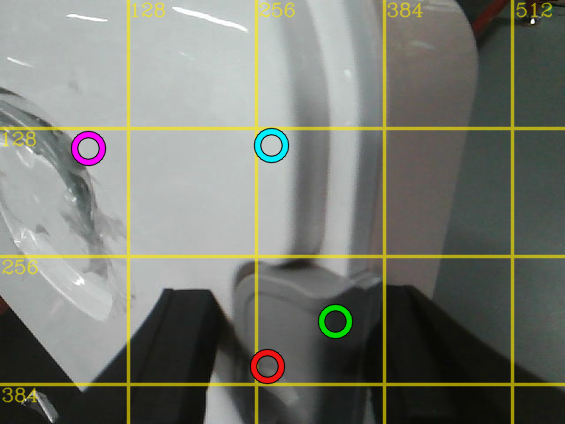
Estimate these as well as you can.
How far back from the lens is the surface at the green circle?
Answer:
Approximately 96mm
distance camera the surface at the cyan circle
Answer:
Approximately 95mm
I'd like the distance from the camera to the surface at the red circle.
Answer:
Approximately 111mm
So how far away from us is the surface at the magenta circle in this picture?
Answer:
Approximately 151mm
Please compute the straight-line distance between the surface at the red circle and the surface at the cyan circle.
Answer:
Approximately 56mm
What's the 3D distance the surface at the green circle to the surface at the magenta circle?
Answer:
Approximately 104mm
